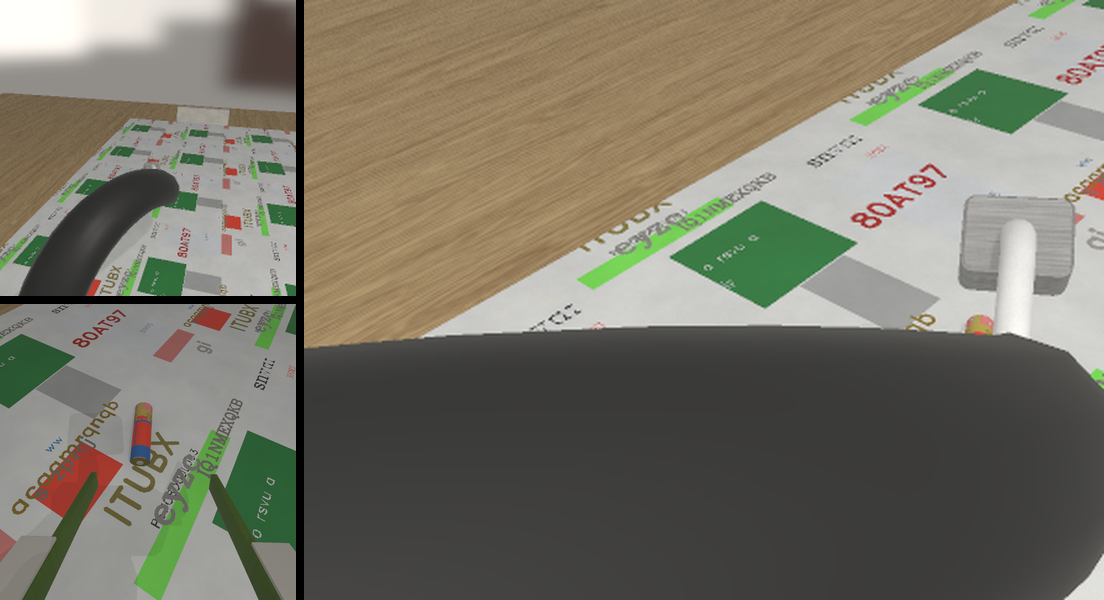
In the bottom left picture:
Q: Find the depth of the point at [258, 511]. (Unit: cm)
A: Around 16.1cm
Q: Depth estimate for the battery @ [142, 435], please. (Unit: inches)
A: Around 6.9in
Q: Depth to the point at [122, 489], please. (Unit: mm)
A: Around 167mm
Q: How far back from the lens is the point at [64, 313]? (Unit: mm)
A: Around 314mm
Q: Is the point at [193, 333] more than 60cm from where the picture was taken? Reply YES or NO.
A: NO
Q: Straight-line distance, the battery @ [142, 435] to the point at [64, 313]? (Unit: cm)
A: Around 28.7cm
